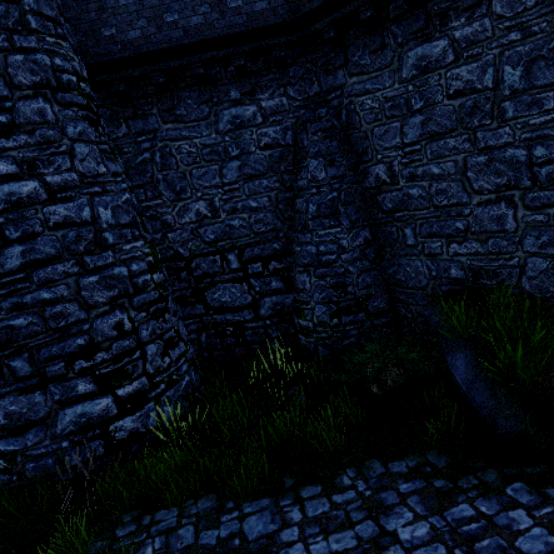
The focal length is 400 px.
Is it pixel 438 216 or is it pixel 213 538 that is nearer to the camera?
pixel 213 538

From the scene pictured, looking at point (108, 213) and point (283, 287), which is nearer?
point (108, 213)

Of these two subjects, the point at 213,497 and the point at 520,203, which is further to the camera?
the point at 520,203

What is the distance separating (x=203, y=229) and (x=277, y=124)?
3341mm

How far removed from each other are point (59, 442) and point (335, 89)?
9335mm

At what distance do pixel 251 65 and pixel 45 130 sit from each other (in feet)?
16.2

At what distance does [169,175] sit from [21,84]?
374cm

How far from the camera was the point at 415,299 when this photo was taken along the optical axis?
31.0ft

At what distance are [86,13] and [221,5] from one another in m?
3.16

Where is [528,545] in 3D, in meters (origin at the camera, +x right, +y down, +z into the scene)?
(2.70, 2.86, 4.32)

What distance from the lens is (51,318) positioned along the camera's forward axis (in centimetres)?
749

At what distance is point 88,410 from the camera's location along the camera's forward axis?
7762 millimetres

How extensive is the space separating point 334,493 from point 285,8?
31.9ft

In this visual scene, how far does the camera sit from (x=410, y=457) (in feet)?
20.0

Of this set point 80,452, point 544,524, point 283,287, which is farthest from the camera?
point 283,287

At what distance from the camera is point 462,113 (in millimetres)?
7338

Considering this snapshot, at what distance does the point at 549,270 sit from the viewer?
7.08 meters

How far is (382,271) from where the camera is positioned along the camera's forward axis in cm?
961

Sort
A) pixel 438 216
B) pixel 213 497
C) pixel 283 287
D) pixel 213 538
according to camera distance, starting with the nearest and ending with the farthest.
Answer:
pixel 213 538 < pixel 213 497 < pixel 438 216 < pixel 283 287

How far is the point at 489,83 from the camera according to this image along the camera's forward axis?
682 centimetres

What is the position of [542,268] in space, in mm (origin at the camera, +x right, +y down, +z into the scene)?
(4943, -183, 7164)

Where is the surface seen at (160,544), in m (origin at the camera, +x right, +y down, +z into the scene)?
(-1.52, 3.51, 5.64)

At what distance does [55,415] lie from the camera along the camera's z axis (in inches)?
307
